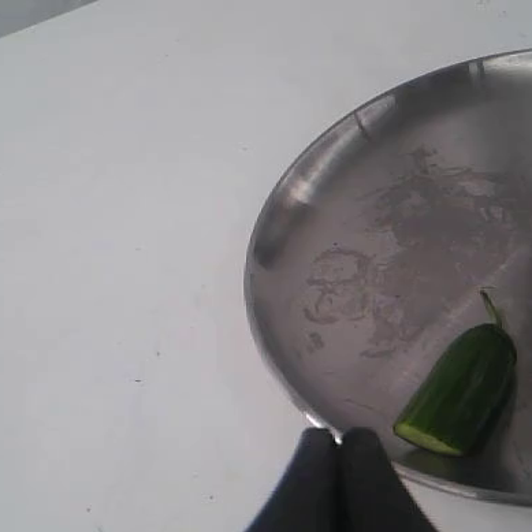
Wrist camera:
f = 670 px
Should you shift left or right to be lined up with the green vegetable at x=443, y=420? right
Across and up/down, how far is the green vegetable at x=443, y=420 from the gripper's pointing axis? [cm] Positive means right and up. [3.3, -3.4]
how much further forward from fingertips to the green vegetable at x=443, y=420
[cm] 7.6
